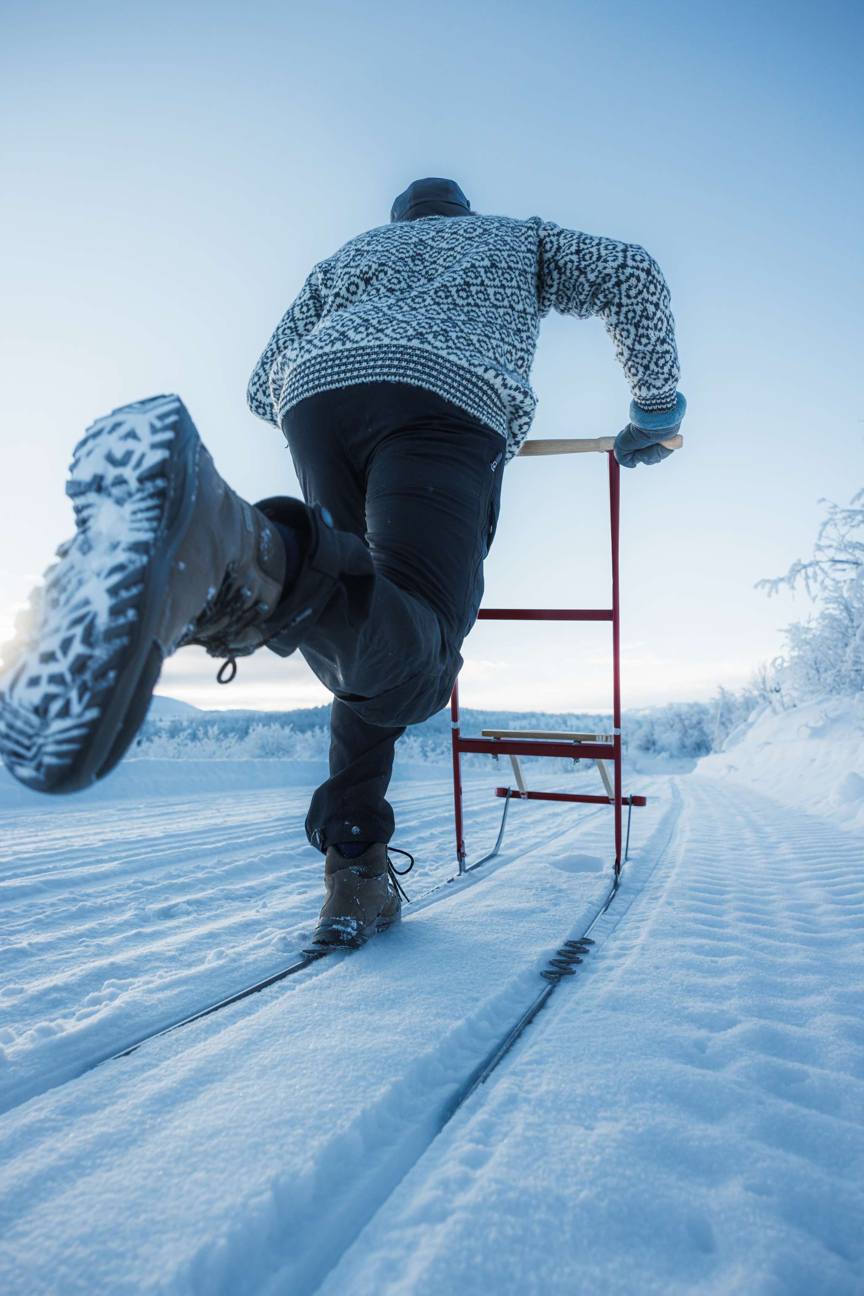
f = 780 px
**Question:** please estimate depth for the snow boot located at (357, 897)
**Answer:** 1.553 m.

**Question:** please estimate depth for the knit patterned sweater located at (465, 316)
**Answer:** 1.323 m.

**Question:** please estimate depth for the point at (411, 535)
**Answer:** 1.163 m.

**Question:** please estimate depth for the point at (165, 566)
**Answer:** 0.775 m.

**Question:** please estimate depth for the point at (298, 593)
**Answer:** 0.882 m.

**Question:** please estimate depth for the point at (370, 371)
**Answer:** 1.261 m.

